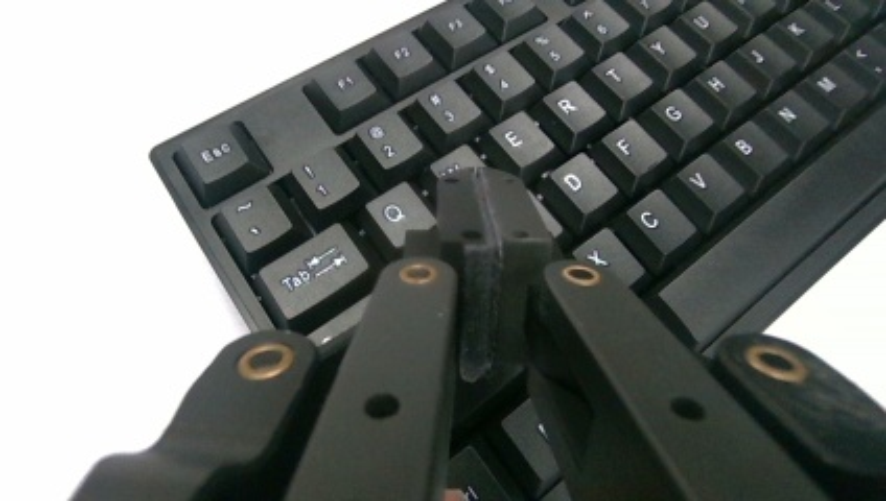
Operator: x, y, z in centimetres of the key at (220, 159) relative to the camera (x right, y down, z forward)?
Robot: (-5.5, -2.2, 11.1)
